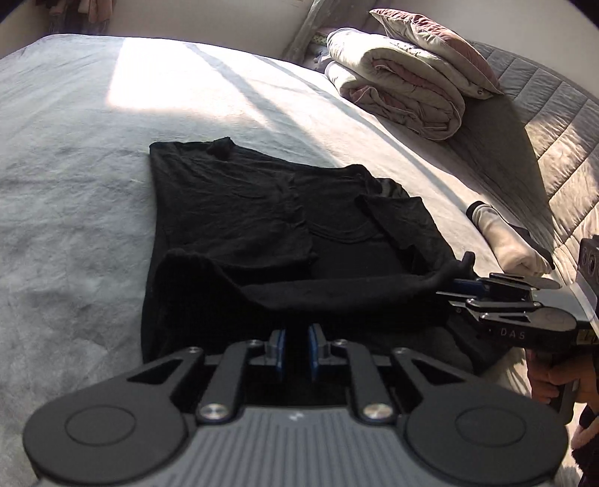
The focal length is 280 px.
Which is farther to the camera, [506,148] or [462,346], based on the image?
[506,148]

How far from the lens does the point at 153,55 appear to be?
1.892 feet

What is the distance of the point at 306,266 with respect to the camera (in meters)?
0.213

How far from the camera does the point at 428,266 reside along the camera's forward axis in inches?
10.85

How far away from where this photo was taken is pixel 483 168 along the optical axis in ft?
2.836

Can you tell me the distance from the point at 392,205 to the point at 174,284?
299 mm

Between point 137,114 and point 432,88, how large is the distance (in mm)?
992

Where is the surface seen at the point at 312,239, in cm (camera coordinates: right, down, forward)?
(1.5, -2.1, 24.6)

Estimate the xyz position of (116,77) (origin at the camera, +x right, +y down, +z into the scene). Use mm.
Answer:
(-359, -372, 380)

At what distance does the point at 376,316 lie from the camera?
0.648 feet

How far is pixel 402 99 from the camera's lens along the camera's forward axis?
33.26 inches

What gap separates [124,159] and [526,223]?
1022 millimetres

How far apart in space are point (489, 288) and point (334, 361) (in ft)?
0.723

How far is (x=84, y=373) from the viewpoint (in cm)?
10.6

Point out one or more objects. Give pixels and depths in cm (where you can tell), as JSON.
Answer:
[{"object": "folded quilt", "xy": [401, 94], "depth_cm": 82.0}, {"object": "white sock", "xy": [505, 244], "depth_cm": 40.9}, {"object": "pillow", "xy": [438, 45], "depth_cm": 68.4}, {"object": "grey bed sheet", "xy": [75, 187], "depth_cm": 18.0}, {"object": "black T-shirt", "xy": [262, 225], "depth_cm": 22.3}, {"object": "quilted headboard", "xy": [562, 124]}]

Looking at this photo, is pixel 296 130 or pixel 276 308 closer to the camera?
pixel 276 308

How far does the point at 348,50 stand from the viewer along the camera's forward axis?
0.813 m

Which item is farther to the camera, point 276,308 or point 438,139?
point 438,139
